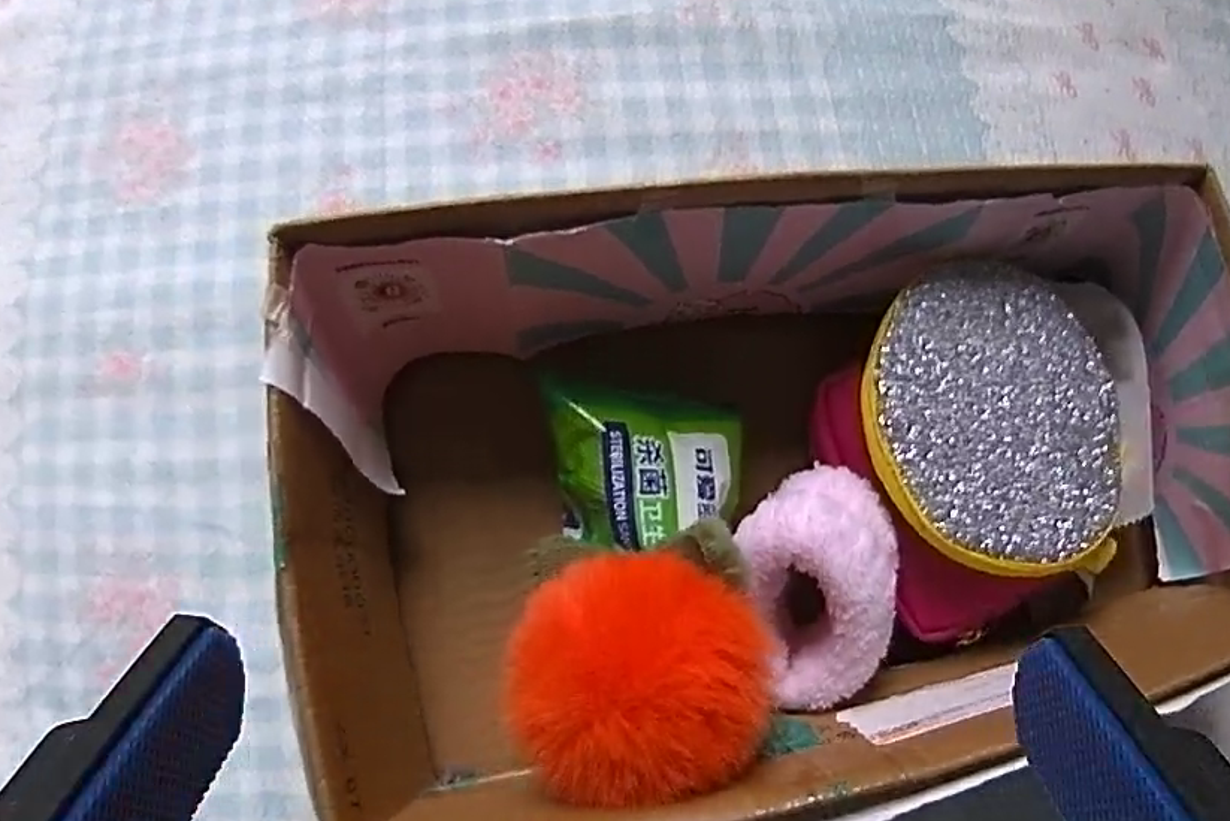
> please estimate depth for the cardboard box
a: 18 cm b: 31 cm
b
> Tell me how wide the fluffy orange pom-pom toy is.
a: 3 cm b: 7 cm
b
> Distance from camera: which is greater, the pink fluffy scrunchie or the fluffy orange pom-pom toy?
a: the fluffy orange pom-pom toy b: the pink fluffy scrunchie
b
